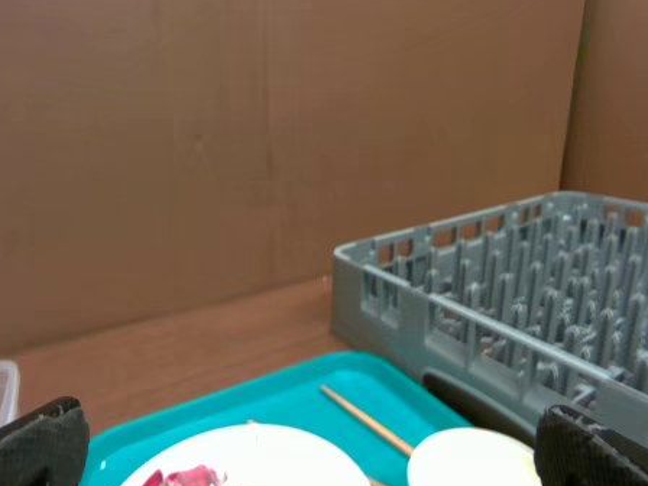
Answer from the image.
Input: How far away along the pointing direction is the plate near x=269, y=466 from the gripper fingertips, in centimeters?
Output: Estimated 18.5 centimeters.
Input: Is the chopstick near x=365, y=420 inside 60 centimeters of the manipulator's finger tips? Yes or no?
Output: Yes.
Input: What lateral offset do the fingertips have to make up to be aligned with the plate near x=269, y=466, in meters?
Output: Just about 0.034 meters left.
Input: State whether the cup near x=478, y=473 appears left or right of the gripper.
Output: Right for the cup near x=478, y=473.
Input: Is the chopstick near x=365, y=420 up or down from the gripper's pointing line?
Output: It's down.
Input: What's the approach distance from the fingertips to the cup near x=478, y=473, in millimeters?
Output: The cup near x=478, y=473: 116 millimeters.
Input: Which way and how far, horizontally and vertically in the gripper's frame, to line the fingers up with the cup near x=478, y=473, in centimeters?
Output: It's 9.5 centimeters right and 15.7 centimeters down in the gripper's frame.
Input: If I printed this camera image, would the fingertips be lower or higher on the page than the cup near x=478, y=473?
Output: The fingertips are higher in the camera image.
